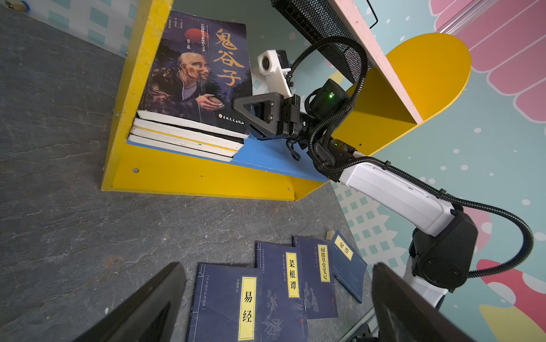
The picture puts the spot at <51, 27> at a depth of 0.389m.
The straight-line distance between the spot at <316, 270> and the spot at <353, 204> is 0.428m.
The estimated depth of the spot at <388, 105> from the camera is 0.484m.
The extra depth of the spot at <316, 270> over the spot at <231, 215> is 0.077m.
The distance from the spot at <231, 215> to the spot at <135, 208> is 0.192m.
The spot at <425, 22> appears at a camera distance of 0.689m.
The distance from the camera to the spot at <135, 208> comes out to 0.333m.
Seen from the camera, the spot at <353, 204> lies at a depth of 0.871m.
